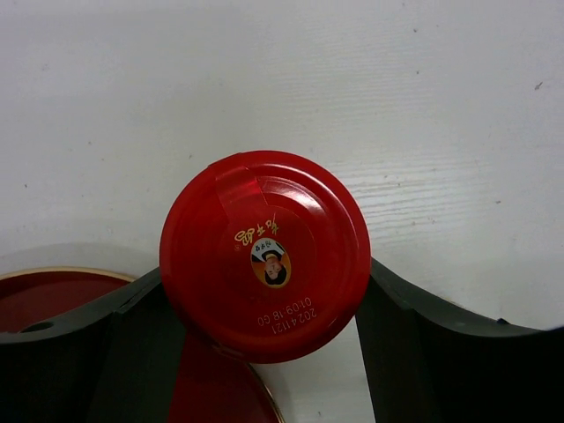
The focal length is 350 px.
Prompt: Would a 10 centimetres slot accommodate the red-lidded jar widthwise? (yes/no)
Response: Yes.

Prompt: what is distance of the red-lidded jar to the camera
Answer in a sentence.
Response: It's roughly 10.8 centimetres from the lens.

